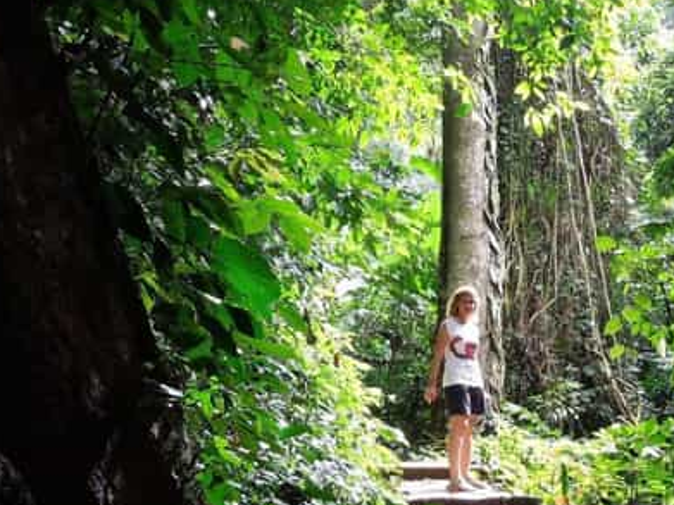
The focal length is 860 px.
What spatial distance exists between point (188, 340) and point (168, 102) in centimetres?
64

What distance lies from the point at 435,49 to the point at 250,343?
6.12 metres

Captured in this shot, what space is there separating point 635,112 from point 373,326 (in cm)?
579

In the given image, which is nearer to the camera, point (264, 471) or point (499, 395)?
point (264, 471)

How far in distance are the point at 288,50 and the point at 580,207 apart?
11.0 meters

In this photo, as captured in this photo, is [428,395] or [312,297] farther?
[428,395]

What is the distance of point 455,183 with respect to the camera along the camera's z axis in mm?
9458

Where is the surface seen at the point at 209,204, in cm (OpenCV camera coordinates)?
(-27, -10, 187)

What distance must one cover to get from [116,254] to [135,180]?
0.58 m

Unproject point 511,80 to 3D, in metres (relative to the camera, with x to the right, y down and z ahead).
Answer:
(2.56, -2.53, 12.55)

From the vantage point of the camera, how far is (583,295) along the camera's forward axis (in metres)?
12.5

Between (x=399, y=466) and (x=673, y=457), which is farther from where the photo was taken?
(x=399, y=466)

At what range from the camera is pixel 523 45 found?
4.95 meters

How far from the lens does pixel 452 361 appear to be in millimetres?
7100

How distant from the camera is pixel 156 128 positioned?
1835 millimetres

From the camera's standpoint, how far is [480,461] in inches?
336

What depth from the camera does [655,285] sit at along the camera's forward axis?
160 inches

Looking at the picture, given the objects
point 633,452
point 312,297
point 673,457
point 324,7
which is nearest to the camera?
point 324,7

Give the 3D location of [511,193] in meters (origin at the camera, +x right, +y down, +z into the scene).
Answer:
(2.63, -0.89, 12.85)

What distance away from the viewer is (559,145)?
40.3 ft

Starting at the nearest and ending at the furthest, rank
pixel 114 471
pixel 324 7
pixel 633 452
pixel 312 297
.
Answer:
1. pixel 114 471
2. pixel 324 7
3. pixel 633 452
4. pixel 312 297

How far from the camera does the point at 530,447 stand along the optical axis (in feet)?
28.5

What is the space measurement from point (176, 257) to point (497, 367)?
821 cm
